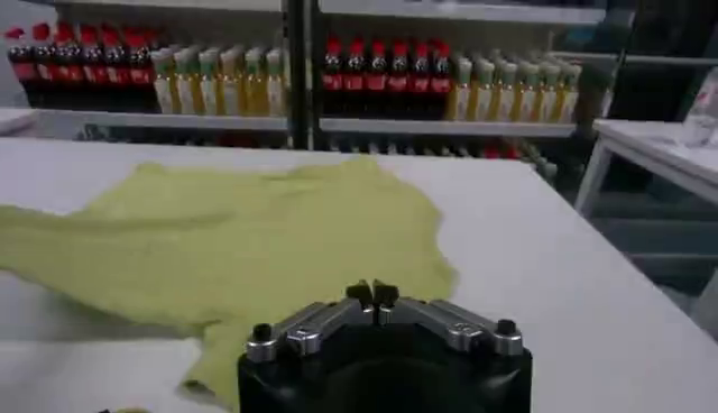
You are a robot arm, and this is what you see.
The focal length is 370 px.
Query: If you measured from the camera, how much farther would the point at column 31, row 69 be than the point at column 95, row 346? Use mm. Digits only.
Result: 841
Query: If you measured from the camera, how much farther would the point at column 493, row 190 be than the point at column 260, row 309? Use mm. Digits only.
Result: 290
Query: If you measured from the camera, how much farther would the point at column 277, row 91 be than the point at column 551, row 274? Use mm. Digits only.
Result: 774
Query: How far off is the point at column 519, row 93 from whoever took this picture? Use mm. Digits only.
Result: 1235
